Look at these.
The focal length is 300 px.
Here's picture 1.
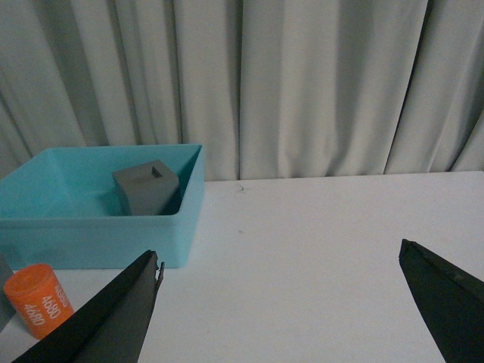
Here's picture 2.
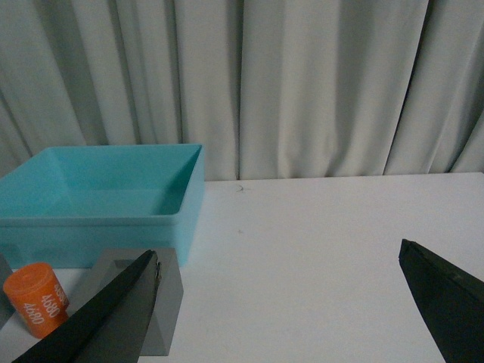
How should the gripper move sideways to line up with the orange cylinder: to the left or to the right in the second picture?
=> left
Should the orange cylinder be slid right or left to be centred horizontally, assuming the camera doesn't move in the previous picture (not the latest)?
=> right
